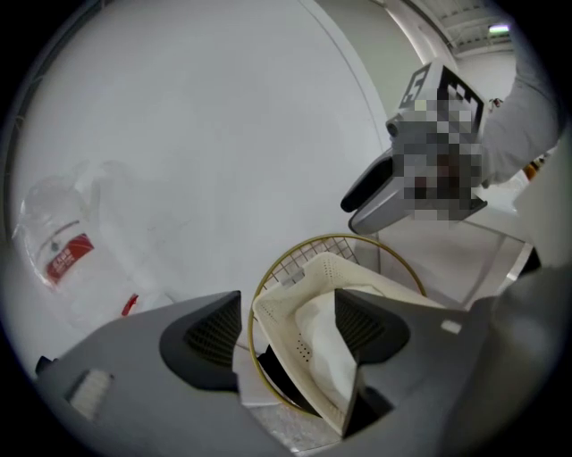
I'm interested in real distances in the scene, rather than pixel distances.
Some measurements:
The segment joining the spot at pixel (291, 179) and the spot at pixel (190, 217) has a length of 0.30 meters.
Comparing the spot at pixel (291, 179) with the spot at pixel (220, 160), the nearer to the camera is the spot at pixel (220, 160).
The camera sees the spot at pixel (190, 217) at a depth of 0.32 meters.
The distance between the lens and the spot at pixel (229, 106) is 0.26 meters.
